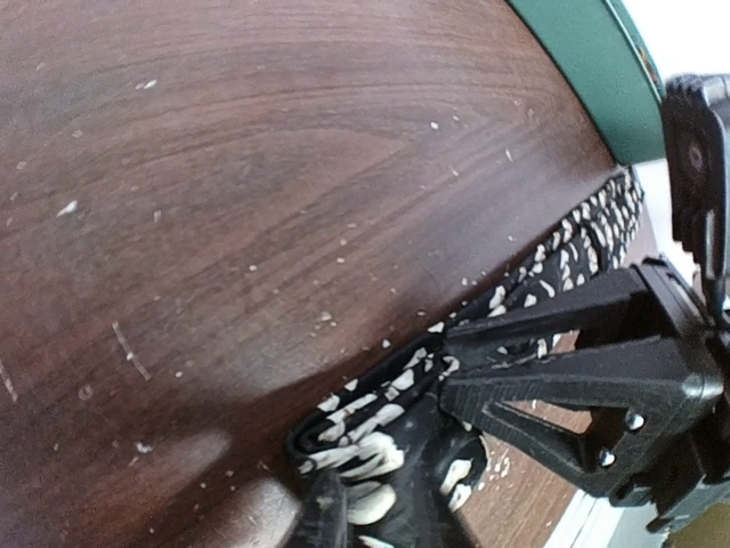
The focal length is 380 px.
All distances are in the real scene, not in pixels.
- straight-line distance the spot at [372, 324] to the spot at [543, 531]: 0.20 m.
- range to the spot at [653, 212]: 0.48 m.
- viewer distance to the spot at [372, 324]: 0.14 m.
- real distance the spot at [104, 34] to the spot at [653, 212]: 0.66 m.
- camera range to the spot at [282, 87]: 0.13 m.
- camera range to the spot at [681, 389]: 0.08 m.
